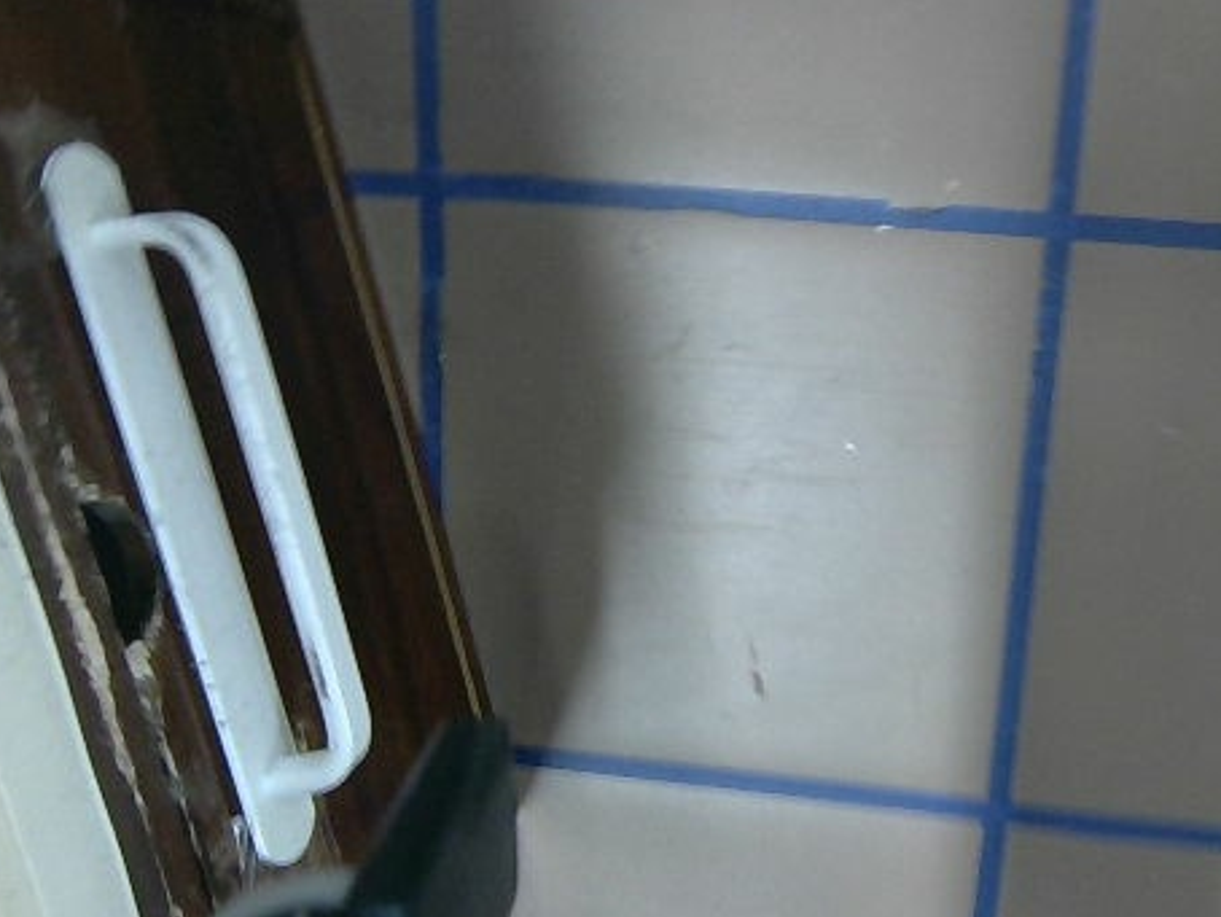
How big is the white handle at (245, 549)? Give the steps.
Actual span ≈ 16.6 cm
Edge pixels: (137, 216), (323, 789)
Apparent span = √((323 − 137)² + (789 − 216)²) = 602 px
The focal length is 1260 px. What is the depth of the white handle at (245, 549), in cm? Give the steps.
Depth = focal length × actual span / apparent span = 1260 × 16.6 / 602 = 34.7 cm
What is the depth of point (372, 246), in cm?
49.5
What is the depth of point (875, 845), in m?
0.535
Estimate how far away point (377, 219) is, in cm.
49.2
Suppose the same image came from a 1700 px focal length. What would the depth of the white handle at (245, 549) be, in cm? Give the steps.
Depth = focal length × actual span / apparent span = 1700 × 16.6 / 602 = 46.9 cm
